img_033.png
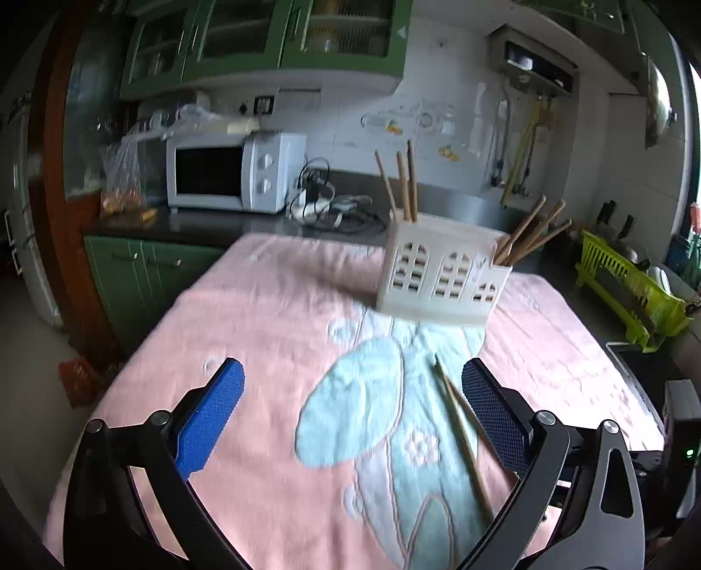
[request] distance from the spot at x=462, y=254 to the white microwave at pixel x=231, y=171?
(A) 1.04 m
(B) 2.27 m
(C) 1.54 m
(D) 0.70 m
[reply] (D)
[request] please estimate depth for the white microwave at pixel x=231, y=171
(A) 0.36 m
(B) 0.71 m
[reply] (B)
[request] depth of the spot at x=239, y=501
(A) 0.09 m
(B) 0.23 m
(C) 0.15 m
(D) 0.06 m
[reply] (C)
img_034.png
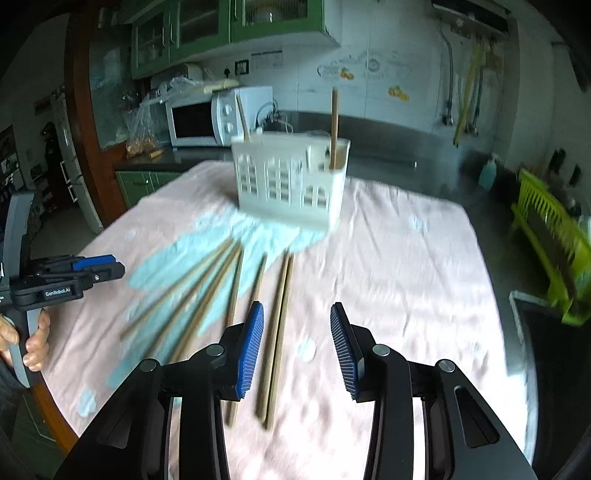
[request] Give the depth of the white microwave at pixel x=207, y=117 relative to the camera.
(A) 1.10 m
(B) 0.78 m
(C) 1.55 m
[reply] (B)
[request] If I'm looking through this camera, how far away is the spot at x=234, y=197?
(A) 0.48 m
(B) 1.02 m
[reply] (A)
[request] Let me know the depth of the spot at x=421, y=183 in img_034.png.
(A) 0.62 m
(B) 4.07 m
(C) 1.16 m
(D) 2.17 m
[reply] (A)
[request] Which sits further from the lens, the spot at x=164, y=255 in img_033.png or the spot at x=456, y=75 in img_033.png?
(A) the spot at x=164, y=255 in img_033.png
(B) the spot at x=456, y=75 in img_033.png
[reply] (B)
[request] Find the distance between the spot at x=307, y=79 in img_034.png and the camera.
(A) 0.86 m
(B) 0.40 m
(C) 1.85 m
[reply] (A)
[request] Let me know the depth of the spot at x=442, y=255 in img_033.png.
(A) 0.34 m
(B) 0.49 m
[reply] (A)
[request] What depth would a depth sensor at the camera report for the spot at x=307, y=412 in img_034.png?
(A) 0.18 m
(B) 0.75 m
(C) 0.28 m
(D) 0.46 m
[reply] (A)
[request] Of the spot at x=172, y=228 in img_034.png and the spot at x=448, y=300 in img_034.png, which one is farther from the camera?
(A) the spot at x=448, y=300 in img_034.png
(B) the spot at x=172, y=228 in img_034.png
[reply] (B)
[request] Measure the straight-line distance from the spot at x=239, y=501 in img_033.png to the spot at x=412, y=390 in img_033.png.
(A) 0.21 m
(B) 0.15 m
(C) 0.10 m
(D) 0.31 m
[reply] (A)
